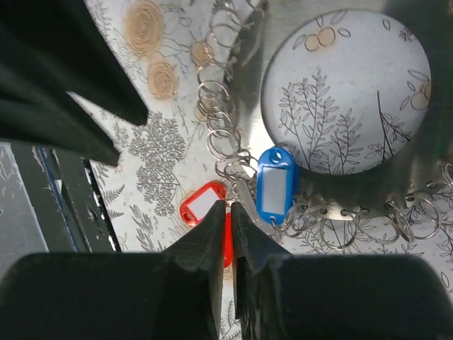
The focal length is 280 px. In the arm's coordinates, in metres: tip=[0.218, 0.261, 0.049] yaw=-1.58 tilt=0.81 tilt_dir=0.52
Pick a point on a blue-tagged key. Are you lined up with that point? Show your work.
Blue-tagged key: at (277, 176)
Spot straight below the gripper: (252, 193)
Error right in the image ≈ 0.018 m
Error up in the image ≈ 0.013 m
Image right, in the arm's axes = (cos(yaw), sin(yaw)) = (cos(-1.58), sin(-1.58)) = (-0.009, -1.000)
Image up, in the arm's axes = (-sin(yaw), cos(yaw)) = (1.000, -0.009)
Move = error right × image right + error up × image up = 0.018 × (-0.009, -1.000) + 0.013 × (1.000, -0.009) = (0.013, -0.018) m
New position = tip + move = (0.218, 0.261) + (0.013, -0.018) = (0.231, 0.243) m
Length of the move = √(0.013² + (-0.018)²) = 0.022 m
Lined up (within 0.02 m)? 0.022 ≥ 0.02, so no
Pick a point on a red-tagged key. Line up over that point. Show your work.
Red-tagged key: at (197, 205)
Spot straight below the gripper: (252, 193)
Error right in the image ≈ -0.049 m
Error up in the image ≈ -0.017 m
Image right, in the arm's axes = (cos(yaw), sin(yaw)) = (cos(-1.58), sin(-1.58)) = (-0.009, -1.000)
Image up, in the arm's axes = (-sin(yaw), cos(yaw)) = (1.000, -0.009)
Move = error right × image right + error up × image up = -0.049 × (-0.009, -1.000) + (-0.017) × (1.000, -0.009) = (-0.017, 0.049) m
New position = tip + move = (0.218, 0.261) + (-0.017, 0.049) = (0.201, 0.310) m
Length of the move = √((-0.017)² + 0.049²) = 0.052 m
Lined up before the move (within 0.02 m)? 0.052 ≥ 0.02, so no
